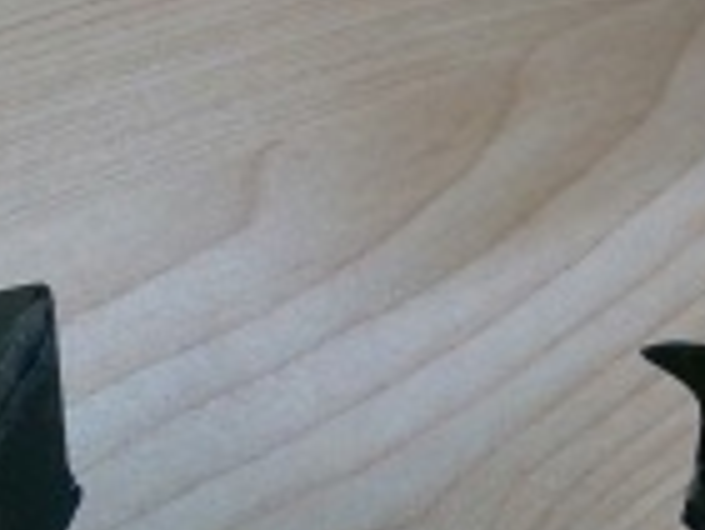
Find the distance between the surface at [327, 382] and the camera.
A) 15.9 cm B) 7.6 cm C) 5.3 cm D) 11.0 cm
A) 15.9 cm
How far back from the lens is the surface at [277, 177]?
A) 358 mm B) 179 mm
B) 179 mm
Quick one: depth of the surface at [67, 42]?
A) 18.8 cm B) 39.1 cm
A) 18.8 cm
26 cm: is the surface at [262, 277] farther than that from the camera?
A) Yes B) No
B) No
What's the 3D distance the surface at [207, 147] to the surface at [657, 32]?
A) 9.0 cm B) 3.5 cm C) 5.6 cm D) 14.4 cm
A) 9.0 cm
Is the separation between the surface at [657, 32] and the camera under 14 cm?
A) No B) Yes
A) No
